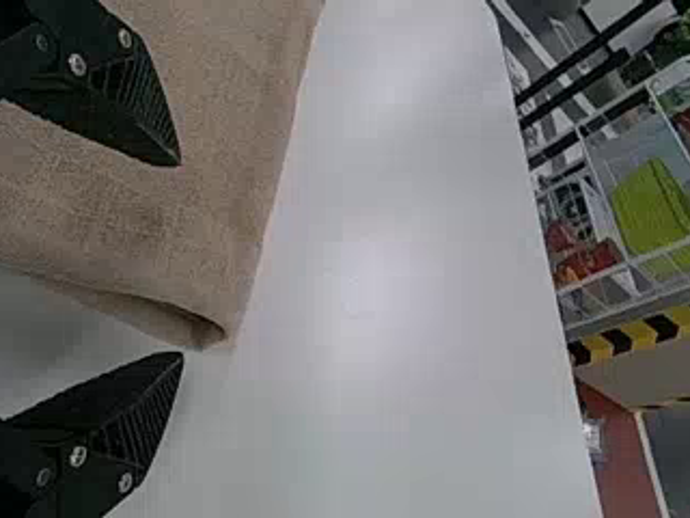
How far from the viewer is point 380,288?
13.57 inches

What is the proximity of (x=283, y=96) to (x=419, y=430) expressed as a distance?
255 millimetres

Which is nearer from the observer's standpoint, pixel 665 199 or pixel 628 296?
pixel 665 199

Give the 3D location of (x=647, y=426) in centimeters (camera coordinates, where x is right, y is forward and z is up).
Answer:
(180.0, 271.6, -99.3)

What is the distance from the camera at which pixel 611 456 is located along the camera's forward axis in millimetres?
2257

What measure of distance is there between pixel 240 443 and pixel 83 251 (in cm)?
11.3

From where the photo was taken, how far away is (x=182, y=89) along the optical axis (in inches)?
11.12

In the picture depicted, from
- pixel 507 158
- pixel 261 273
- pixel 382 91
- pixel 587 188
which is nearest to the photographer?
pixel 261 273

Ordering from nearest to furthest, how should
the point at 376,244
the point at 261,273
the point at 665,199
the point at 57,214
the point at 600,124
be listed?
the point at 57,214, the point at 261,273, the point at 376,244, the point at 665,199, the point at 600,124

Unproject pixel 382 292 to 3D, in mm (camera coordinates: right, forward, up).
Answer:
(28, 343, -24)

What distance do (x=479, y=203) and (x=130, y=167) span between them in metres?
0.387

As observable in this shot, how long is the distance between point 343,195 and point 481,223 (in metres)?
0.206

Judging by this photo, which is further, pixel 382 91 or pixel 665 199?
pixel 665 199

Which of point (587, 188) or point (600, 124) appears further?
point (587, 188)

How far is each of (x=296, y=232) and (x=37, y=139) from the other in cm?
15.0

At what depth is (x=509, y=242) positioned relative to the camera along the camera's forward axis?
0.530 m

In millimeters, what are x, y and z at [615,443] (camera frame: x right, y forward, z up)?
(1385, 2346, -944)

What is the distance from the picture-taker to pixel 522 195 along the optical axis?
0.626 meters

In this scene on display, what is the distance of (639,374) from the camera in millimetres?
2245

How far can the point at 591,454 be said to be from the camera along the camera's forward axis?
6.125ft

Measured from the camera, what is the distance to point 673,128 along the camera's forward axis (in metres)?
1.540

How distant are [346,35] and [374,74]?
0.049 m

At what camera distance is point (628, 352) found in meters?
2.099
